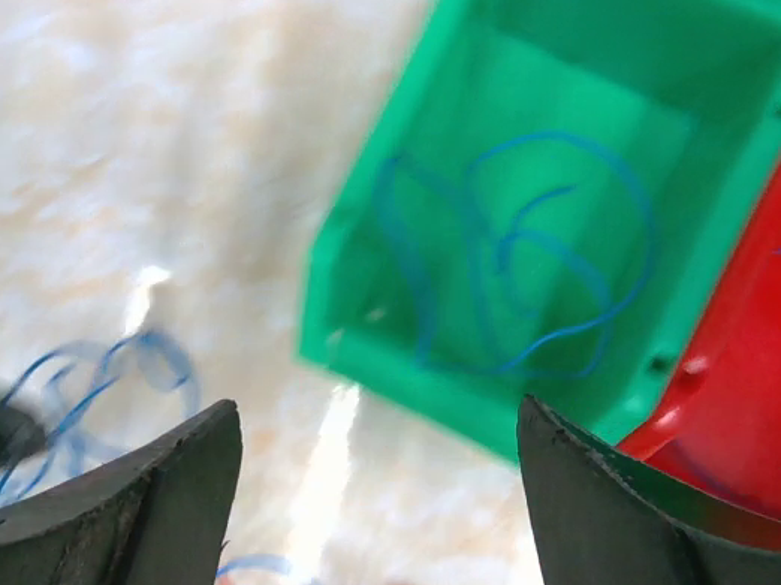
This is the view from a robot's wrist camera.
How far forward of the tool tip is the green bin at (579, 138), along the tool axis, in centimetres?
15.2
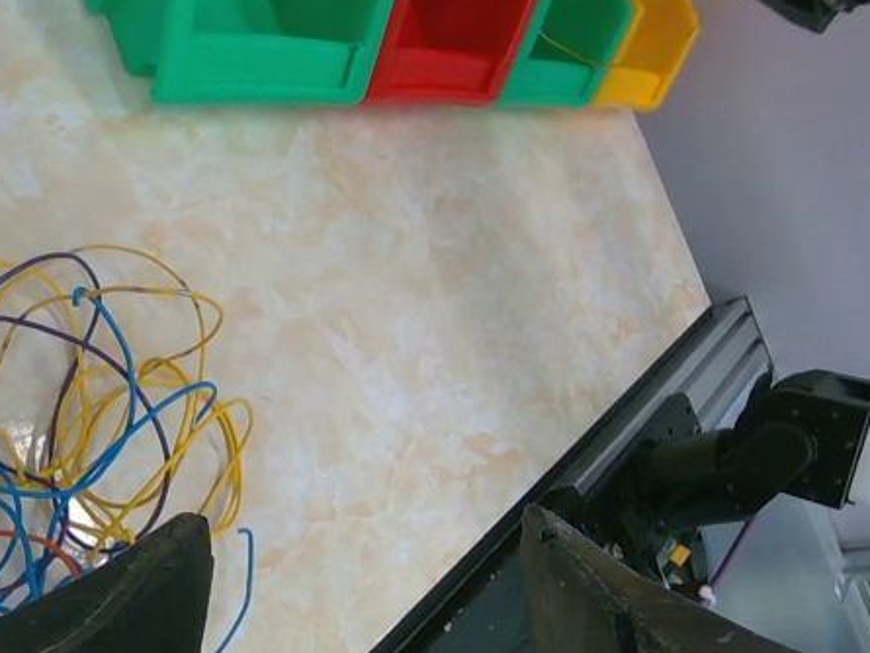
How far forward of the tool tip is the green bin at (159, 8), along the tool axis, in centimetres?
23.4
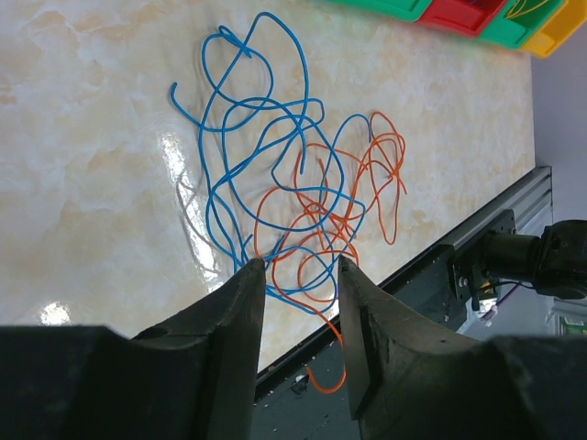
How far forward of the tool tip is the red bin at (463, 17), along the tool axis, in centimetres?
31.0
